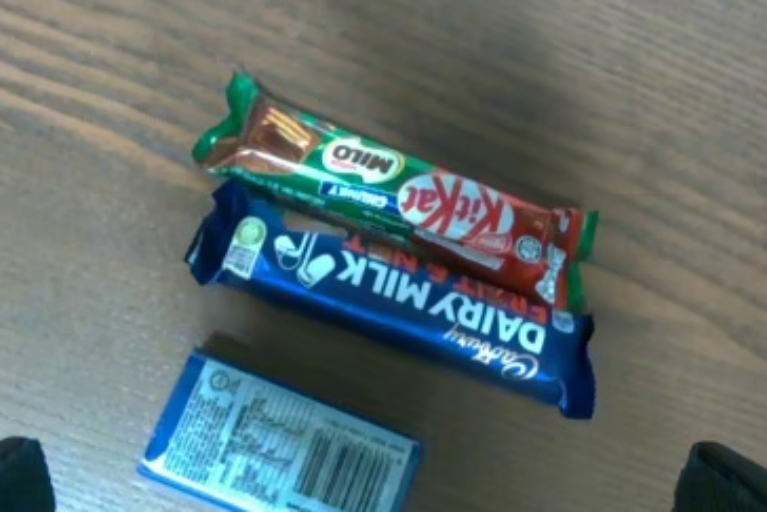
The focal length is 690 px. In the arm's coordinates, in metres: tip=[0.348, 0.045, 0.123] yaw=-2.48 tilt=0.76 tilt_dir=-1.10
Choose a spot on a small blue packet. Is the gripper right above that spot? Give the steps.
Small blue packet: pixel (256, 447)
Where the gripper would land: (286, 456)
Gap right in the picture ≈ -0.010 m
Gap up in the picture ≈ 0.002 m
Picture right, in the arm's axes = (cos(yaw), sin(yaw)) = (cos(-2.48), sin(-2.48)) = (-0.789, -0.614)
Picture up, in the arm's axes = (-sin(yaw), cos(yaw)) = (0.614, -0.789)
Move = gap right × picture right + gap up × picture up = -0.010 × (-0.789, -0.614) + 0.002 × (0.614, -0.789) = (0.009, 0.005) m
Target = tip + move = (0.348, 0.045) + (0.009, 0.005) = (0.357, 0.050) m
Distance to move = √(0.009² + 0.005²) = 0.010 m
Lined up (within 0.02 m)? 0.010 < 0.02, so yes
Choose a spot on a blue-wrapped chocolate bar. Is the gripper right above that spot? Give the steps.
Blue-wrapped chocolate bar: pixel (363, 285)
Where the gripper would land: (286, 456)
Gap right in the picture ≈ 0.023 m
Gap up in the picture ≈ 0.053 m
Picture right, in the arm's axes = (cos(yaw), sin(yaw)) = (cos(-2.48), sin(-2.48)) = (-0.789, -0.614)
Picture up, in the arm's axes = (-sin(yaw), cos(yaw)) = (0.614, -0.789)
Move = gap right × picture right + gap up × picture up = 0.023 × (-0.789, -0.614) + 0.053 × (0.614, -0.789) = (0.014, -0.056) m
Target = tip + move = (0.348, 0.045) + (0.014, -0.056) = (0.362, -0.011) m
Distance to move = √(0.014² + (-0.056)²) = 0.058 m
Lined up (within 0.02 m)? 0.058 ≥ 0.02, so no
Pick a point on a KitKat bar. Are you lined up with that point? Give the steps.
KitKat bar: pixel (513, 243)
Where the gripper would land: (286, 456)
Gap right in the picture ≈ 0.073 m
Gap up in the picture ≈ 0.069 m
Picture right, in the arm's axes = (cos(yaw), sin(yaw)) = (cos(-2.48), sin(-2.48)) = (-0.789, -0.614)
Picture up, in the arm's axes = (-sin(yaw), cos(yaw)) = (0.614, -0.789)
Move = gap right × picture right + gap up × picture up = 0.073 × (-0.789, -0.614) + 0.069 × (0.614, -0.789) = (-0.015, -0.099) m
Target = tip + move = (0.348, 0.045) + (-0.015, -0.099) = (0.333, -0.054) m
Distance to move = √((-0.015)² + (-0.099)²) = 0.100 m
Lined up (within 0.02 m)? 0.100 ≥ 0.02, so no
